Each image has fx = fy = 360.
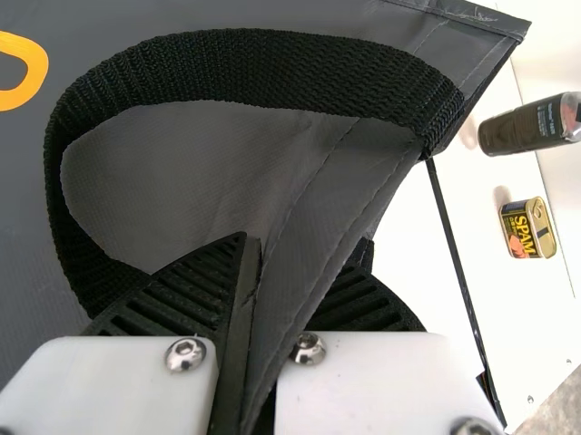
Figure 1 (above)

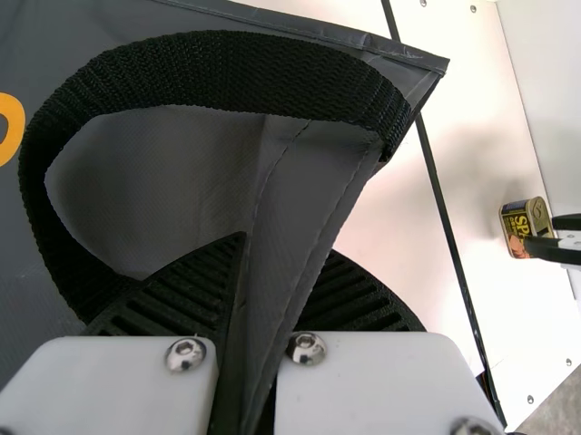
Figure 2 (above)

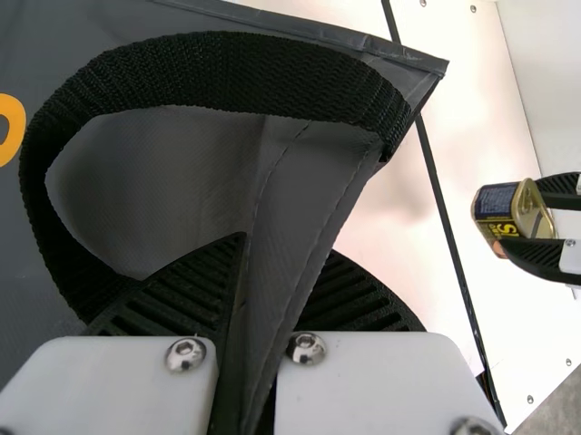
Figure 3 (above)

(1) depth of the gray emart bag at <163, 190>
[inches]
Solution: 10.5 in, roughly.
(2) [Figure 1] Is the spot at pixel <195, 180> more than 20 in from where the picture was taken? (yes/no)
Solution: No
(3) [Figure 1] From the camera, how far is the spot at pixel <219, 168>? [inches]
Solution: About 9.4 in.
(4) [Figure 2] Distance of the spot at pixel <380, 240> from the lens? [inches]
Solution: Somewhere near 17.9 in.
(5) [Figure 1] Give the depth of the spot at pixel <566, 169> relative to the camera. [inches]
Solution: Somewhere near 25.0 in.
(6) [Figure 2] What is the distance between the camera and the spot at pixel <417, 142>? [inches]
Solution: That's 20.0 in.
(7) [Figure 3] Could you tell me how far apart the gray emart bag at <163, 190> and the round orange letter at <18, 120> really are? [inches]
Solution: It's about 4.7 in.
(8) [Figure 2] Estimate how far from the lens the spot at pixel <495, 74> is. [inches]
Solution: That's 24.6 in.
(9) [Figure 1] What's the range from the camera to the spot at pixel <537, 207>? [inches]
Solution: The depth is 22.1 in.
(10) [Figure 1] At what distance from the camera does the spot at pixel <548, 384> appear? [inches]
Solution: 23.3 in, roughly.
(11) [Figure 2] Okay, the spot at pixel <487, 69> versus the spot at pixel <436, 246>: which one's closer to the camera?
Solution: It's the spot at pixel <436, 246>.
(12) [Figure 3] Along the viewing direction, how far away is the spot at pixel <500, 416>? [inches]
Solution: Close to 20.6 in.
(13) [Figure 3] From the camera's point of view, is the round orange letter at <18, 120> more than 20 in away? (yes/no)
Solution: No
